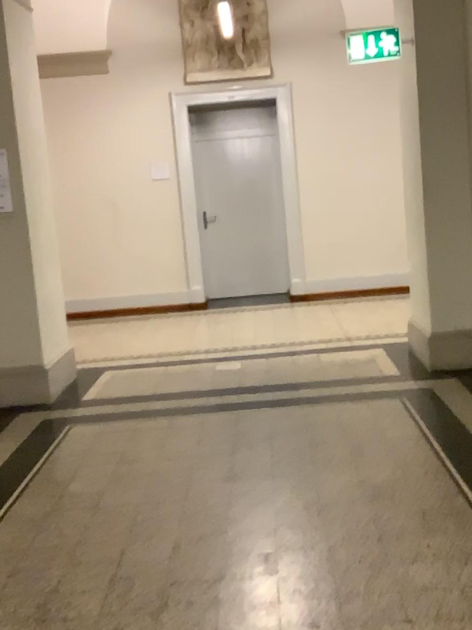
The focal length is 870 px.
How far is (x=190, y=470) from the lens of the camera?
4.30 meters

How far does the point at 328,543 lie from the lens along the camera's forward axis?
10.9 feet

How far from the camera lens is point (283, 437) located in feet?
15.4

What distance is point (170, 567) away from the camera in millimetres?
3220

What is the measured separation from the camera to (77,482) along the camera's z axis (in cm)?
425
